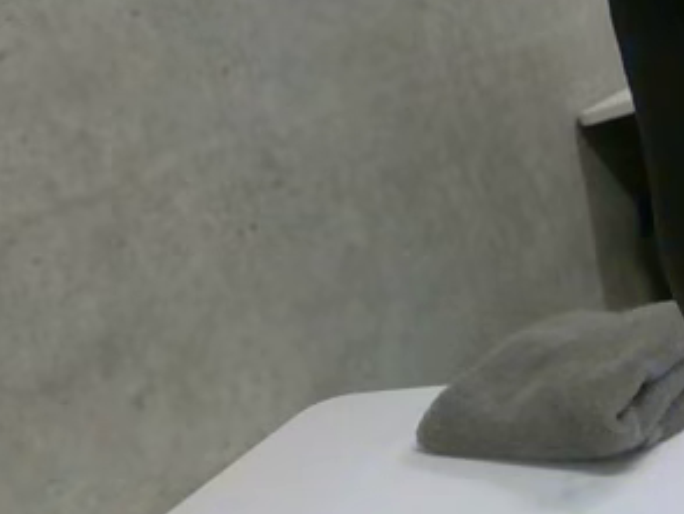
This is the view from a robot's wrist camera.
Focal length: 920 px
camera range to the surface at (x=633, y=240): 1.93 m.
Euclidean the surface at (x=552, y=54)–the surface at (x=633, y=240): 0.44 m.
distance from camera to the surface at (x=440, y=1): 1.44 m.
